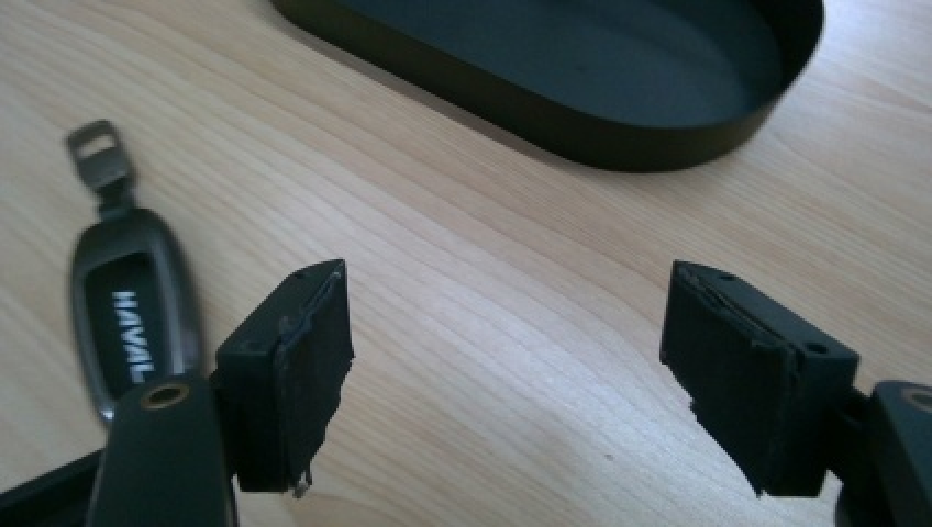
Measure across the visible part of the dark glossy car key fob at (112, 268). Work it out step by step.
Physical size: about 3.9 cm
Endpoints: (70, 277), (180, 255)
Size in the image = sqrt((180 - 70)^2 + (277 - 255)^2) = 112 px
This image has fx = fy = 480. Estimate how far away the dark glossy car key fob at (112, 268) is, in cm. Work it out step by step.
Distance from the camera = focal length * physical size / size in the image = 480 * 3.9 / 112 = 16.7 cm
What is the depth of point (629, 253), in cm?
19.0
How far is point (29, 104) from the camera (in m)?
0.23
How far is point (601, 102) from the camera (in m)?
0.22
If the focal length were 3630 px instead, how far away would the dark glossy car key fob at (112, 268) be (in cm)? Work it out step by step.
Distance from the camera = focal length * physical size / size in the image = 3630 * 3.9 / 112 = 126.4 cm
